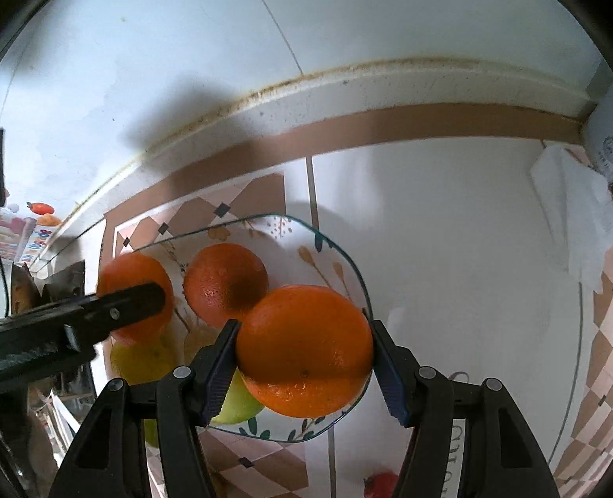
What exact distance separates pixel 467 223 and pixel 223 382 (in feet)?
0.56

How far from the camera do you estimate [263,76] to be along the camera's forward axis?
0.15m

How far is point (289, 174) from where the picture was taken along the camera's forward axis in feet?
0.62

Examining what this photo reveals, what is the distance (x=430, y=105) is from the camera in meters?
0.16

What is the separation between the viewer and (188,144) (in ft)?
0.63

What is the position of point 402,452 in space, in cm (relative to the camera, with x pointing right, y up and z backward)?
(7.2, -15.0, -12.2)

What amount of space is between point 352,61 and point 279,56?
53 millimetres

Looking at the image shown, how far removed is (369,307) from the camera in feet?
0.41

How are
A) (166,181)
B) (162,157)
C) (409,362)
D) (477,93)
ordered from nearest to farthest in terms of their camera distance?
1. (409,362)
2. (477,93)
3. (162,157)
4. (166,181)

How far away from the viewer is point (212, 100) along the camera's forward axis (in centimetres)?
16.1

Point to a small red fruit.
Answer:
(380, 486)

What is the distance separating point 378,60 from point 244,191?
0.507 feet

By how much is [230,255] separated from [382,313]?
102 millimetres

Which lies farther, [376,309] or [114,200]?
[114,200]

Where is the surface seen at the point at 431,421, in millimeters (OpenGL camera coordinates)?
(34, -45, -46)

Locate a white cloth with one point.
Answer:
[573,215]

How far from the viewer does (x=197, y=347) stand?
18.0 cm

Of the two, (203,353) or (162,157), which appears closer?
(203,353)

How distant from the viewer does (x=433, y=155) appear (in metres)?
0.16
